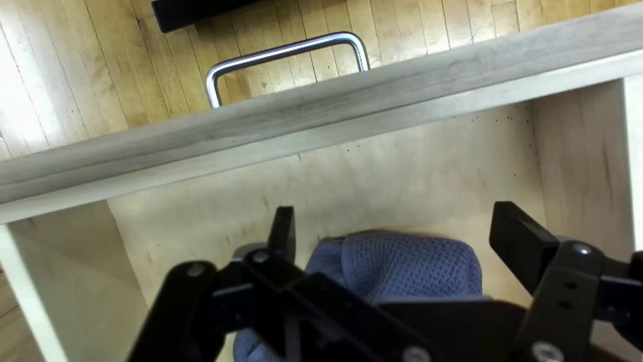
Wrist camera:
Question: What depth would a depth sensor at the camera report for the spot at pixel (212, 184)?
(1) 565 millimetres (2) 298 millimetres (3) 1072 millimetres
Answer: 2

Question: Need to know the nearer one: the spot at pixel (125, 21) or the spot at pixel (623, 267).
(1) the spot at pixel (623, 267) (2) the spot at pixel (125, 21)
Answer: 1

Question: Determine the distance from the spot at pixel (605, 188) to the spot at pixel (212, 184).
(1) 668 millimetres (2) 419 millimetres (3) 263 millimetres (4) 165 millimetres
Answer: 3

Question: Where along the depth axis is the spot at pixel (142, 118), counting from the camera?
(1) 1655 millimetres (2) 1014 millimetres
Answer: 2

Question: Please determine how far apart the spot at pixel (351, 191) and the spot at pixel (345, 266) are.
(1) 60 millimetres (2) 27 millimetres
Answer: 1

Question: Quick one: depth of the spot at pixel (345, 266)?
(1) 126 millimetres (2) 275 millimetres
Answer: 2

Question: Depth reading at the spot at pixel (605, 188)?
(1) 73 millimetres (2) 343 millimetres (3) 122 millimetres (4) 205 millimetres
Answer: 4

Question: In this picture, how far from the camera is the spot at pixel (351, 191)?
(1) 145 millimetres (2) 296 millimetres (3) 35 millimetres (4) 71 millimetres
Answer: 2

